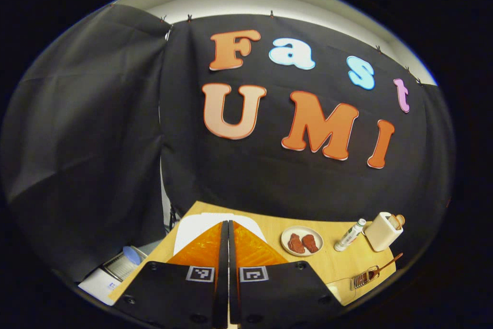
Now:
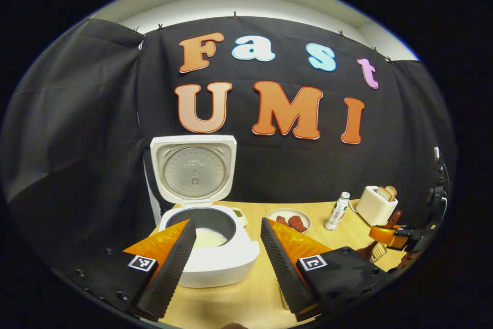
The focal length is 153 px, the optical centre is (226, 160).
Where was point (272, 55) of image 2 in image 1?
[312, 64]
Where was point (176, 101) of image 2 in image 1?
[203, 100]
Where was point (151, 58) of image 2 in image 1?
[179, 50]
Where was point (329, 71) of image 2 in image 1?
[367, 89]
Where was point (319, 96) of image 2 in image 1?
[355, 115]
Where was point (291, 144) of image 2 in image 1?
[318, 162]
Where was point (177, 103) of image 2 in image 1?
[203, 102]
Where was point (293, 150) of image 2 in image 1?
[319, 168]
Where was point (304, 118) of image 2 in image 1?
[336, 137]
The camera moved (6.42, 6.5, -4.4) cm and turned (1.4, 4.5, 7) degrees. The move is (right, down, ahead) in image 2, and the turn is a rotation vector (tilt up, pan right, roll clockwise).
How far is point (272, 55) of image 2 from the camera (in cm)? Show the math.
Match in image 1: (312, 64)
Lens distortion: too large to triangulate
Depth ~ 59.5 cm
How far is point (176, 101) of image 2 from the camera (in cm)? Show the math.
Match in image 1: (203, 100)
Lens distortion: too large to triangulate
Depth ~ 84.4 cm
